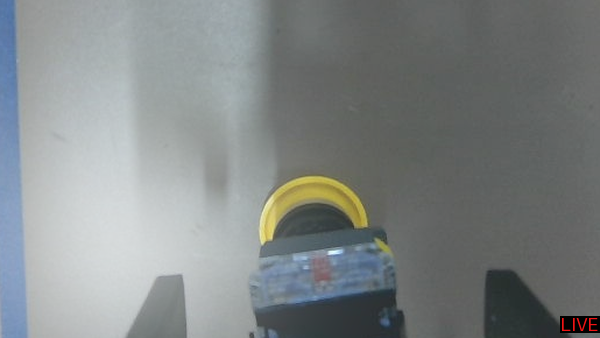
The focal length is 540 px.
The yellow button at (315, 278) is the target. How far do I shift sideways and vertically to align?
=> left 0.006 m and up 0.015 m
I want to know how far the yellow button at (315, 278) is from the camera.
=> approximately 0.133 m
